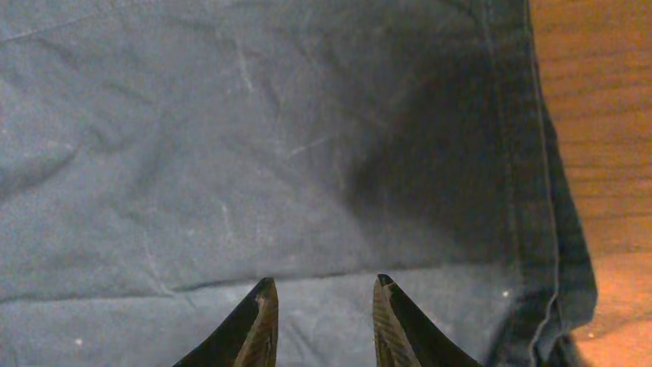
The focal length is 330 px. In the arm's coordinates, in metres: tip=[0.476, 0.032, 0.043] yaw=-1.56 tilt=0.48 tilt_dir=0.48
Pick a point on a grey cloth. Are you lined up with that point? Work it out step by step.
Grey cloth: at (302, 142)
Where the gripper would land: (349, 261)
Gap right in the image ≈ -0.021 m
Gap up in the image ≈ 0.052 m
Image right, in the arm's axes = (cos(yaw), sin(yaw)) = (cos(-1.56), sin(-1.56)) = (0.011, -1.000)
Image up, in the arm's axes = (-sin(yaw), cos(yaw)) = (1.000, 0.011)
Move = gap right × image right + gap up × image up = -0.021 × (0.011, -1.000) + 0.052 × (1.000, 0.011) = (0.052, 0.022) m
Goal = tip + move = (0.476, 0.032) + (0.052, 0.022) = (0.528, 0.054) m
Distance to move = √(0.052² + 0.022²) = 0.056 m
Lined up (within 0.02 m)? 0.056 ≥ 0.02, so no
